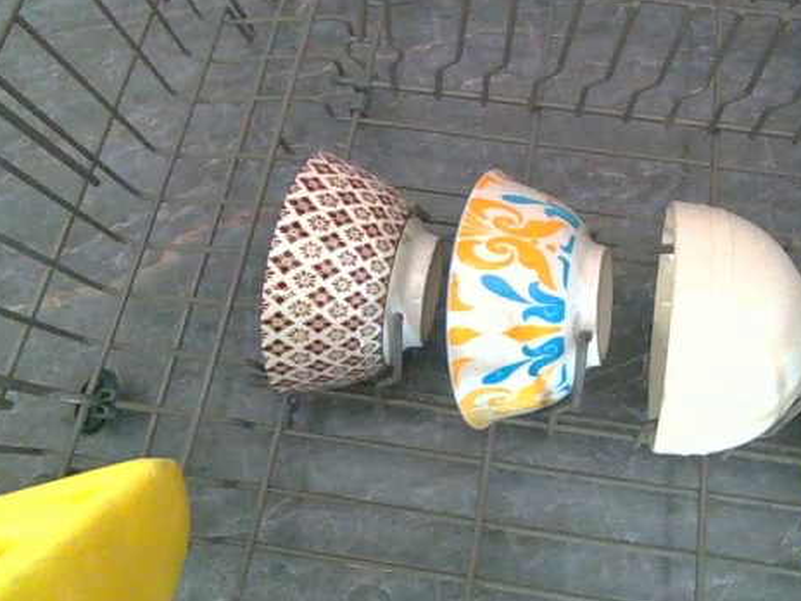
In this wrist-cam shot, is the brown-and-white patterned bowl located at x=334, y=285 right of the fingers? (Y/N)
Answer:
N
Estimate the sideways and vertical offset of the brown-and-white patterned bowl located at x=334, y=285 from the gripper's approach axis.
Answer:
It's 6.7 cm left and 6.8 cm down.
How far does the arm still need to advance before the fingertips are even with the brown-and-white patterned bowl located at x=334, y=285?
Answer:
Close to 17.4 cm.
